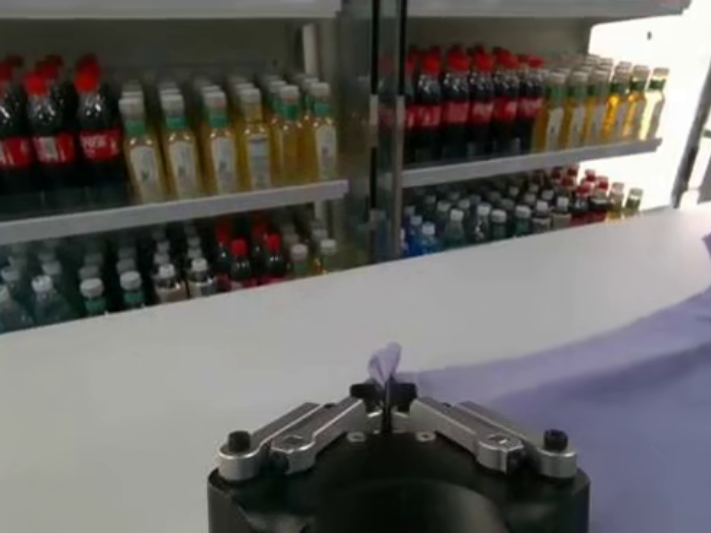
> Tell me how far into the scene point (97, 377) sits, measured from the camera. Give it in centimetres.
37.2
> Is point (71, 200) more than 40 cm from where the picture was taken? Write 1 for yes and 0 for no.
1
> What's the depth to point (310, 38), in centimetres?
119.3
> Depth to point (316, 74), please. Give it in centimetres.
122.9
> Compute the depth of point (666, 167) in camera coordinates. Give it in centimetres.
207.0
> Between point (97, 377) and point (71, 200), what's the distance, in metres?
0.641
